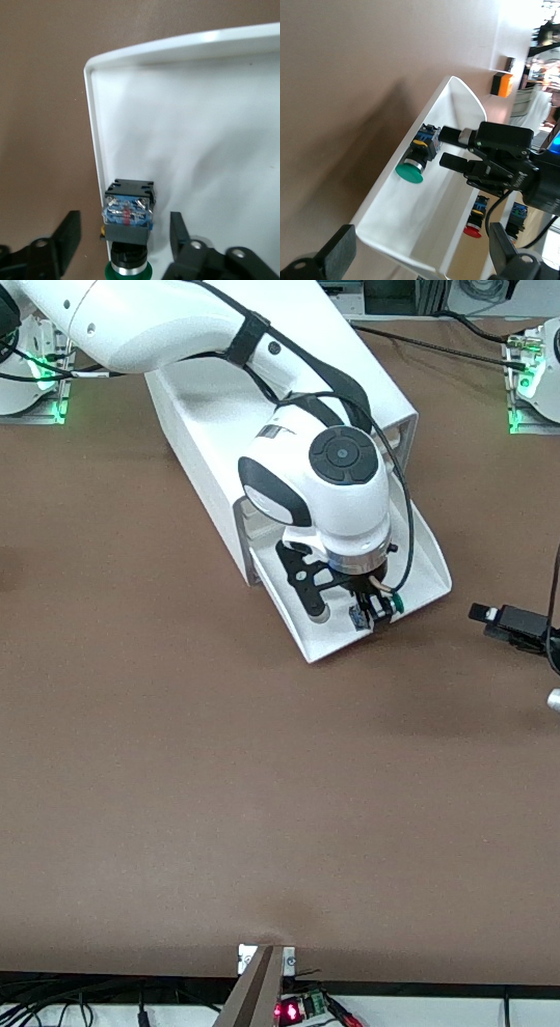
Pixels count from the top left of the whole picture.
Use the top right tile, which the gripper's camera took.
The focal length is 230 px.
[request] The button at pixel (416, 160) is on the left or the right of the end effector?
[reply] Left
[request] At what distance from the camera does the button at pixel (416, 160) appear (millimeters)?
[reply] About 292 mm
